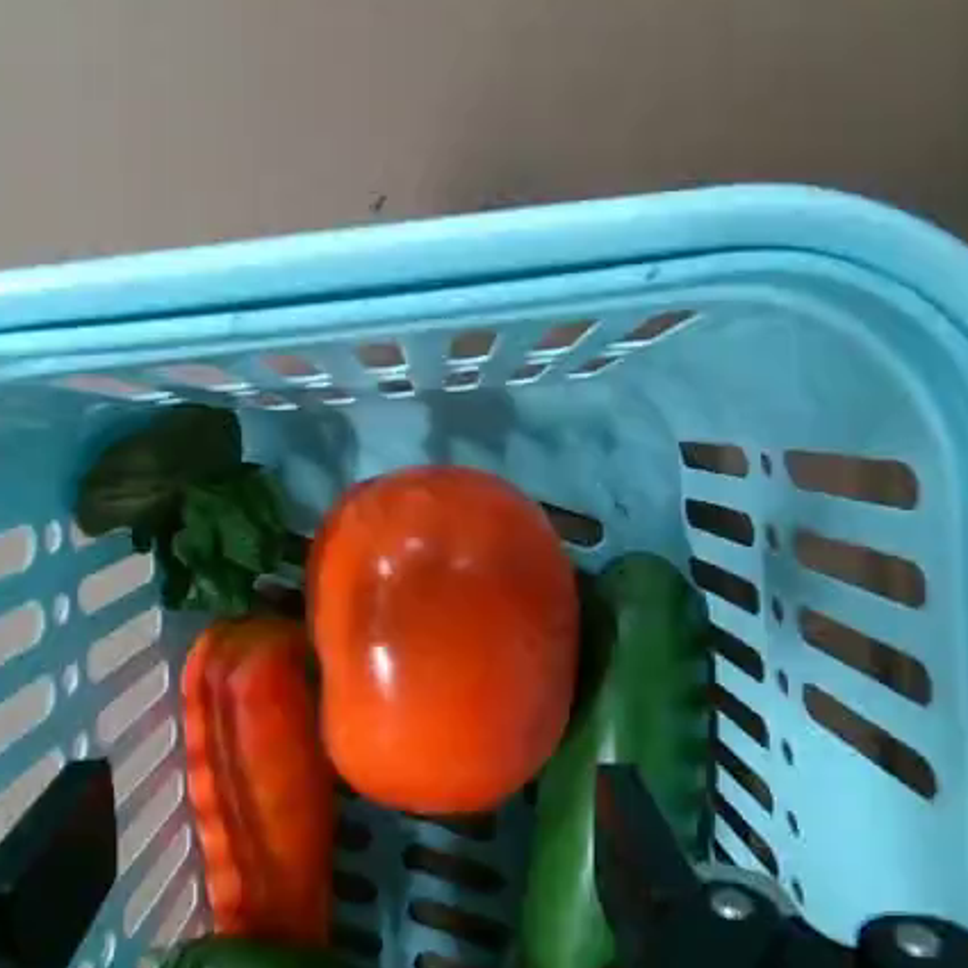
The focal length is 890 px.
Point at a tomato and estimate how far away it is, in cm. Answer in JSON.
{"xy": [438, 591], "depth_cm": 19.9}
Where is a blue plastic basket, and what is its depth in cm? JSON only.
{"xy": [782, 386], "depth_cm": 17.5}
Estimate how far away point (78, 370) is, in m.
0.134
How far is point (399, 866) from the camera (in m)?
0.277
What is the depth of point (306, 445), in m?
0.269
